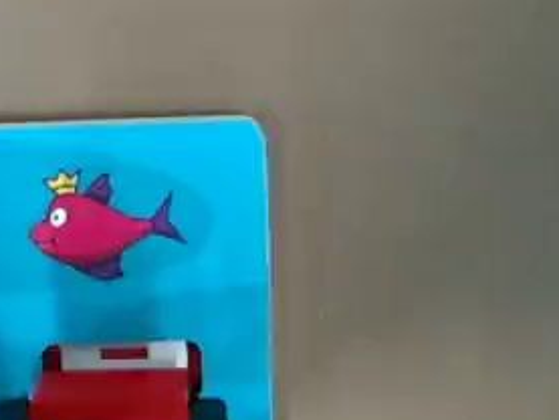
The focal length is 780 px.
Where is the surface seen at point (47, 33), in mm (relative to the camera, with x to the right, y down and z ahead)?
(-47, -36, 152)

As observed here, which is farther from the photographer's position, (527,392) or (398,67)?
(527,392)

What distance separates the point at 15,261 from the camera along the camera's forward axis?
160 mm

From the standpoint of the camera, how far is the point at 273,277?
171mm

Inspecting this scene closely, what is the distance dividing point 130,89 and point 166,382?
0.06m

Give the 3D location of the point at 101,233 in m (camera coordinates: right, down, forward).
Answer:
(-0.037, 0.005, 0.161)

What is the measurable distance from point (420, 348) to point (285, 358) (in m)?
0.03

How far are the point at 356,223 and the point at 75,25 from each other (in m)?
0.07

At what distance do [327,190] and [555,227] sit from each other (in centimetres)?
4.9

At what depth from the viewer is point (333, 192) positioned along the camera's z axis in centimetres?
16.8

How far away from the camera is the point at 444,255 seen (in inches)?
6.86

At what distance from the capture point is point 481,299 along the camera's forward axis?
0.584 feet

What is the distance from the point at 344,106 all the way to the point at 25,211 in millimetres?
69

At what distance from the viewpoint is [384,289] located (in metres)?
0.17

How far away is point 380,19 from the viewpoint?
0.16m

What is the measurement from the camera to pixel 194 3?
15.4cm

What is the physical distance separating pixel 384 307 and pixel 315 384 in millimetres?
23

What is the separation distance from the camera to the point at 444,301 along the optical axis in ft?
0.58

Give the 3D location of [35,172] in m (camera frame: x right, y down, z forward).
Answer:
(-0.050, -0.008, 0.156)

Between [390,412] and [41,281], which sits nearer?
[41,281]

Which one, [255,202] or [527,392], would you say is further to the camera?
[527,392]
